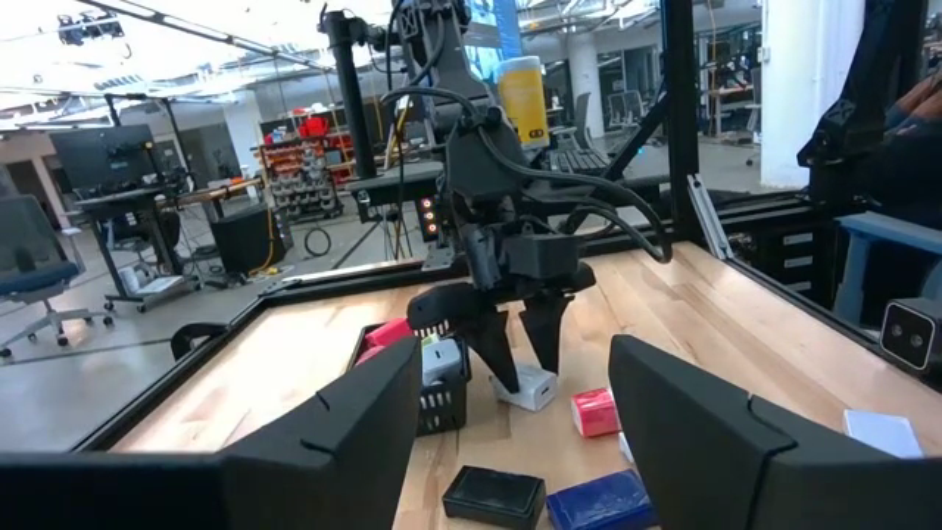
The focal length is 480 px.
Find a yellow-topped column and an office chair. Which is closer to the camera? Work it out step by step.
Yellow-topped column: pixel (518, 94), depth ≈ 113.1 cm
Office chair: pixel (37, 273), depth ≈ 314.9 cm
Depths: 113.1 < 314.9
Closer to the camera: yellow-topped column
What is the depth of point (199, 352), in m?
0.623
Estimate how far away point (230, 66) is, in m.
4.270
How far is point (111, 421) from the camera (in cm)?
48.6
